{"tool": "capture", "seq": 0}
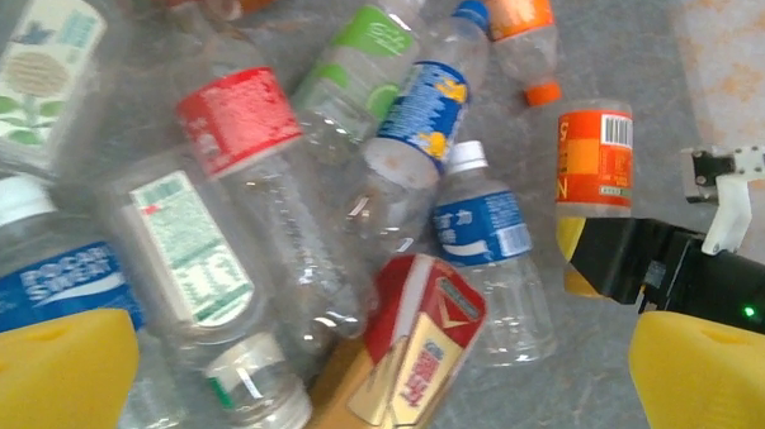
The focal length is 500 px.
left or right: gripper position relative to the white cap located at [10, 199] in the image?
Right.

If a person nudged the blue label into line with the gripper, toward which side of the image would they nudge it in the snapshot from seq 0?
Left.

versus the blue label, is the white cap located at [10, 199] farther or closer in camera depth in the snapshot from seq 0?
Closer.

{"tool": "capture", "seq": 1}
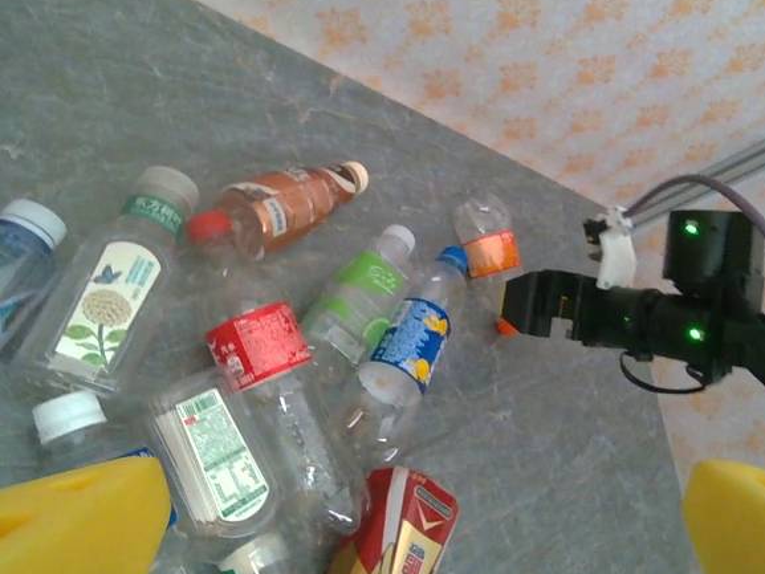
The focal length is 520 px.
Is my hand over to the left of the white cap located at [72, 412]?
No.

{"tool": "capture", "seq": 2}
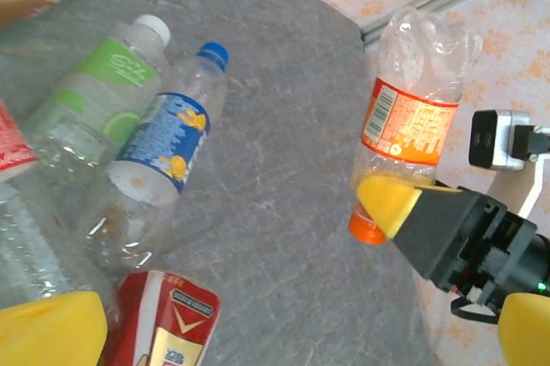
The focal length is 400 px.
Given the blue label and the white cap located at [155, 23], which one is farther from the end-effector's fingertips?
The white cap.

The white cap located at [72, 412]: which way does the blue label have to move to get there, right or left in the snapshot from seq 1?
Left.

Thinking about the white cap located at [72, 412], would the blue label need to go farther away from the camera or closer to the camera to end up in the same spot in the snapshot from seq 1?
Closer.

